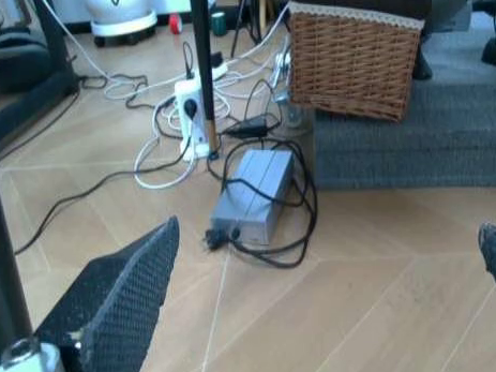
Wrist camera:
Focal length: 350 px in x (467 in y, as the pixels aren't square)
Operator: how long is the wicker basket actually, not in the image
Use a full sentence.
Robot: The longest visible dimension of the wicker basket is 0.286 m.
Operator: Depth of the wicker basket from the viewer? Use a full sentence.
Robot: From the look of it, the wicker basket is 0.812 m from the camera.
